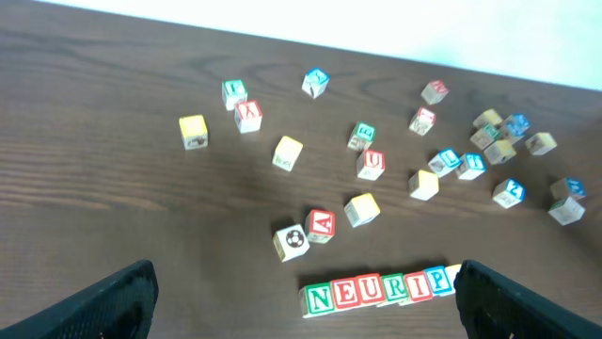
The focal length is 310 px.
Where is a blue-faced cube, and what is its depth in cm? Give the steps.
Pixel: (316, 79)
Edges: (307, 92), (323, 71)
Size in pixels = sqrt((323 - 307)^2 + (92 - 71)^2) = 26 px
Real size: about 4.3 cm
Depth = focal length * real size / size in pixels = 310 * 4.3 / 26 = 51.3 cm
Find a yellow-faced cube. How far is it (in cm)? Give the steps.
Pixel: (362, 210)
Edges: (347, 217), (376, 202)
Size in pixels = sqrt((376 - 347)^2 + (217 - 202)^2) = 33 px
Real size: about 4.1 cm
Depth = focal length * real size / size in pixels = 310 * 4.1 / 33 = 38.5 cm
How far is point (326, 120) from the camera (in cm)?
49.3
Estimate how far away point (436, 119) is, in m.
0.560
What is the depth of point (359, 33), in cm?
57.6
